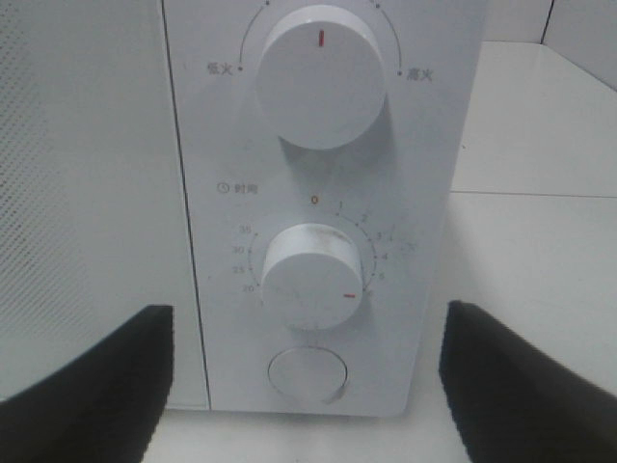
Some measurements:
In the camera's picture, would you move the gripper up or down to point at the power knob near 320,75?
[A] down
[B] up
[B] up
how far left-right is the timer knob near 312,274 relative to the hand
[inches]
0.1 inches right
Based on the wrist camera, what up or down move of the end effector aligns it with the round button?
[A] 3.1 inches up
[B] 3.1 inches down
[B] 3.1 inches down
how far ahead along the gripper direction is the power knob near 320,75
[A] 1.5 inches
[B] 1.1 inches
[A] 1.5 inches
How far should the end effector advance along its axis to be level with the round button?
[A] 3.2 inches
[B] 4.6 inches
[A] 3.2 inches
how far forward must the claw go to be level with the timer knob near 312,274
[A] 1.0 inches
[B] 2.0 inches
[B] 2.0 inches
